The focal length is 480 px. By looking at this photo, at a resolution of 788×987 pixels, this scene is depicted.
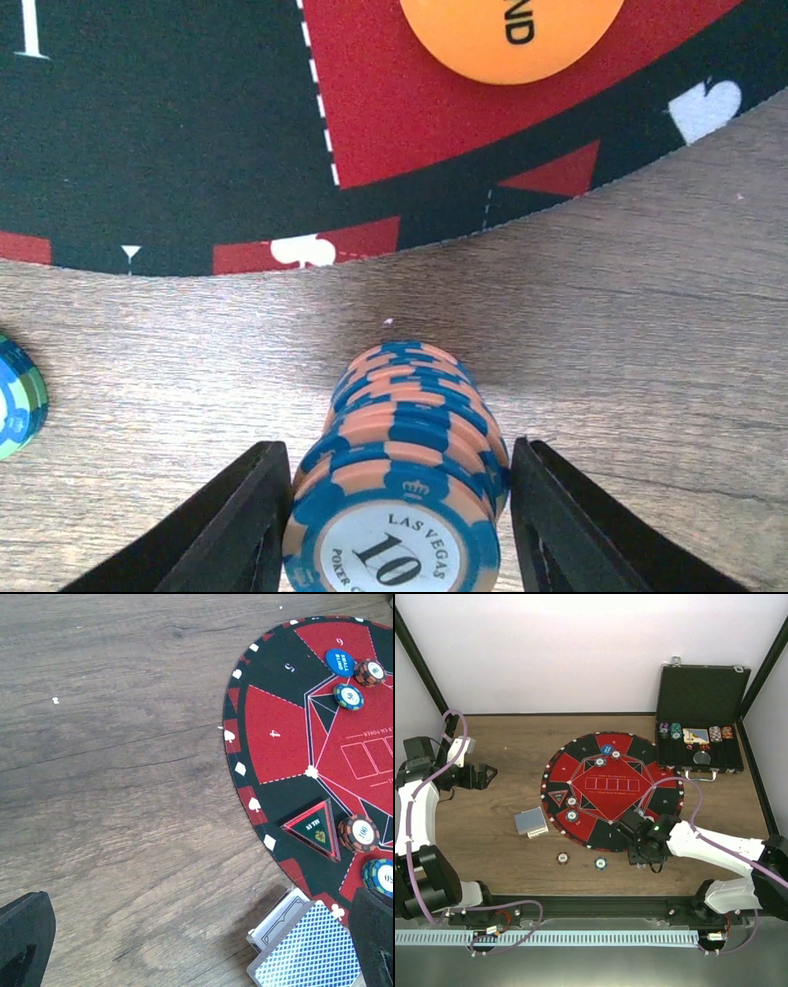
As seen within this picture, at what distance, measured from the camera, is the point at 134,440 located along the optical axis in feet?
0.446

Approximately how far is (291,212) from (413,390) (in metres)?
0.051

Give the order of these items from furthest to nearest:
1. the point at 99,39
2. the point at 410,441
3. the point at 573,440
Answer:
the point at 573,440 > the point at 99,39 > the point at 410,441

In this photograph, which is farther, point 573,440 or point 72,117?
point 573,440

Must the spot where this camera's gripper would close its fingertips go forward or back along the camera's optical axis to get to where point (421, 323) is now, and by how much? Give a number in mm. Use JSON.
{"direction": "forward", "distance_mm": 29}

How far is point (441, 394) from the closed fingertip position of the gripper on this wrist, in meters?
0.017

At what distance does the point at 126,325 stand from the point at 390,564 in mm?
91

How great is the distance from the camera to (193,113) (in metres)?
0.109

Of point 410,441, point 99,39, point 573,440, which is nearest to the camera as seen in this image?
point 410,441

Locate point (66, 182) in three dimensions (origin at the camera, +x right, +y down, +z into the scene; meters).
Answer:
(-0.078, -0.027, 0.114)

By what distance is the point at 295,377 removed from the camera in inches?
5.08

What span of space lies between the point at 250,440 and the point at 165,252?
56 mm

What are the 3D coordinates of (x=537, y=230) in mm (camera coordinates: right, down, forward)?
(35, -16, 116)

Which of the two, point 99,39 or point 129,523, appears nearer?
point 99,39

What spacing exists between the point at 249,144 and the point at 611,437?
121 mm

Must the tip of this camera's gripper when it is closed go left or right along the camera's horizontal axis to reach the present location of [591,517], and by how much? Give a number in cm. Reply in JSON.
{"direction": "right", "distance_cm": 2.5}

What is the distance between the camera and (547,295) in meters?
0.121

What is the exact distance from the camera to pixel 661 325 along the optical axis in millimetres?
122

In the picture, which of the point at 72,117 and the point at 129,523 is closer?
the point at 72,117

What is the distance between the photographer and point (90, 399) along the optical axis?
133 millimetres

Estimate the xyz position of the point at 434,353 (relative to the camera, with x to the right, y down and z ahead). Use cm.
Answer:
(1.1, 1.4, 12.1)

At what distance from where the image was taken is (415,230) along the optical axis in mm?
115

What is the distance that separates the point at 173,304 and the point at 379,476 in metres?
0.076

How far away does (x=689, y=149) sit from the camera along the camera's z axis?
0.361 ft

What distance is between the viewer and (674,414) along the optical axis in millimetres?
129

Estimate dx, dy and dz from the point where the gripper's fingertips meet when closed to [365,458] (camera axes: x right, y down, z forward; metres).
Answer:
(-0.006, -0.006, -0.013)
